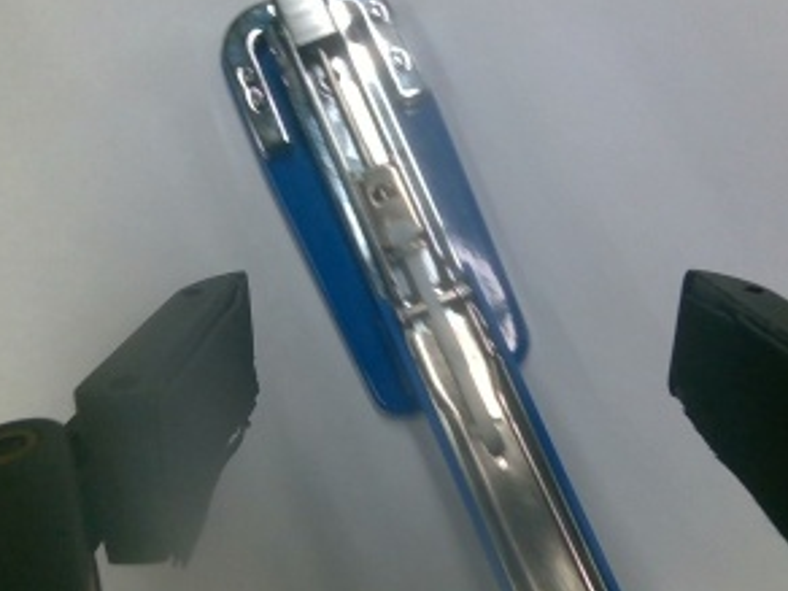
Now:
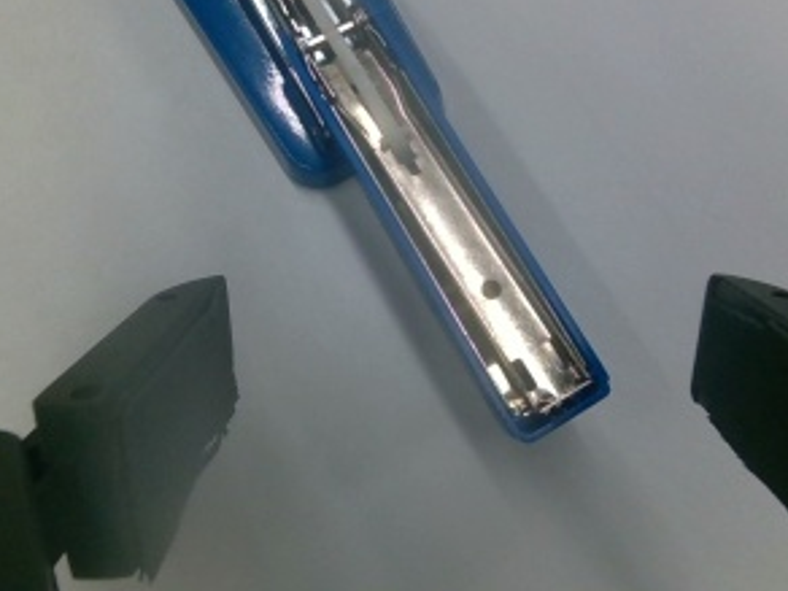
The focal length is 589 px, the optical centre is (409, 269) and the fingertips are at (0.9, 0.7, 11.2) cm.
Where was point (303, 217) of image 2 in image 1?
[382, 444]
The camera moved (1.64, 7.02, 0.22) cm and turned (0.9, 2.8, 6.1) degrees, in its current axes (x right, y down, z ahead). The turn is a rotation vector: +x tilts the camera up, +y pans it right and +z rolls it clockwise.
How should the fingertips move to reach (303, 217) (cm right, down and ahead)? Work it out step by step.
Match in image 1: (382, 444)
Lens distortion: small
With the camera's turn undone = (382, 444) rotated by (-0.9, -2.8, -6.1) degrees = (372, 458)
Disparity in y = 458 - 217 = 241 px
Pixels from centre = 458 - 269 = 189 px
Depth = (focal length × move down - pixels from centre × move ahead) / disparity = (589 × 7.02 - 189 × 0.22) / 241 = (4134.78 - 41.58) / 241 = 4093.2 / 241 = 17.0 cm
Right of the camera = (x - centre x) × depth / focal length = (303 - 409) × 17.0 / 589 = -3.1 cm
Down from the camera = (y - centre y) × depth / focal length = (217 - 269) × 17.0 / 589 = -1.5 cm
From the fingertips = (right, down, depth) - fingertips = (-3.1, -1.5, 17.0) - (0.9, 0.7, 11.2) = (-4.0, -2.2, 5.8) cm
Is that point where the fingertips would close? no
